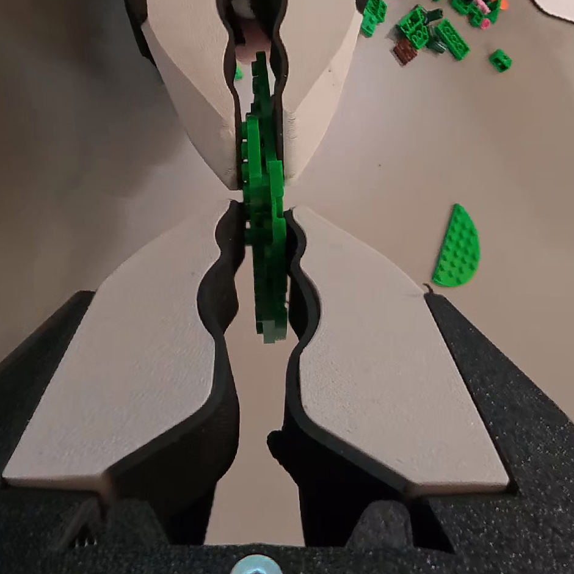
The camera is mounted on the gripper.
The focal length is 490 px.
how far away is the loose light green half-round plate at column 457, row 249 from the assembly at column 265, row 233
Reply in plain English.
It's about 9.7 inches.
How far back from the lens is the grey table at column 532, row 170? Reply in plain English.
About 16.0 inches from the camera.
The point at column 162, row 162 further away than the assembly at column 265, row 233?
Yes.
The loose light green half-round plate at column 457, row 249 is how far from the camera? Reply in plain English.
The loose light green half-round plate at column 457, row 249 sits about 13.5 inches away.
Please report the distance between the lens and the point at column 389, row 464. Reply in plain English.
Around 2.7 inches.
What's the range from the camera to the point at column 402, row 305? Reply in plain English.
Somewhere near 3.7 inches.
Okay, the point at column 207, row 533 versus the point at column 447, row 253: which one's closer to the camera? Reply in plain English.
The point at column 207, row 533, by the look of it.
